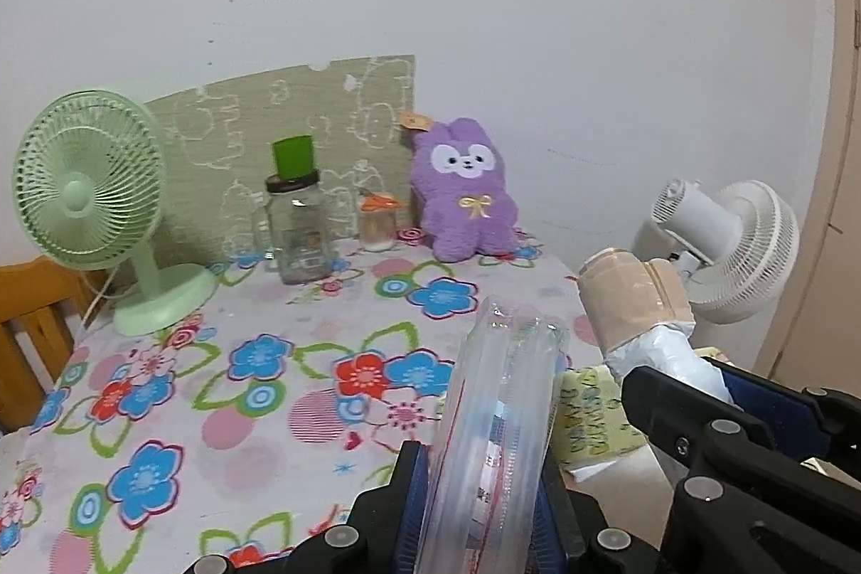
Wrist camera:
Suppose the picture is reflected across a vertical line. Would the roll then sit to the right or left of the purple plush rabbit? Left.
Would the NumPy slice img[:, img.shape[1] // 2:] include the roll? Yes.
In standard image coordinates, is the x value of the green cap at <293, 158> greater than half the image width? No.
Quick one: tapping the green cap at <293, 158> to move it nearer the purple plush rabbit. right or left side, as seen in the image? Left.
